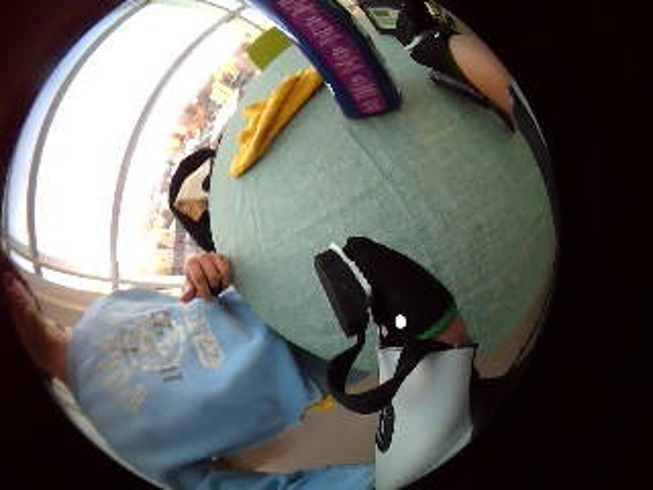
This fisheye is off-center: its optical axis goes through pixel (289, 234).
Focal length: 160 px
**Question:** I want the one farther from the camera, the spot at x=382, y=154 or the spot at x=300, y=231. Tell me briefly.
**Answer:** The spot at x=300, y=231 is deeper.

**Question:** Need to know if the spot at x=384, y=164 is further from the camera than the spot at x=184, y=215. Reply YES or NO.
**Answer:** NO.

**Question:** Is the spot at x=270, y=252 farther from the camera than the spot at x=370, y=217, or is it the other way around? Tell me briefly.
**Answer:** The spot at x=270, y=252 sits farther back.

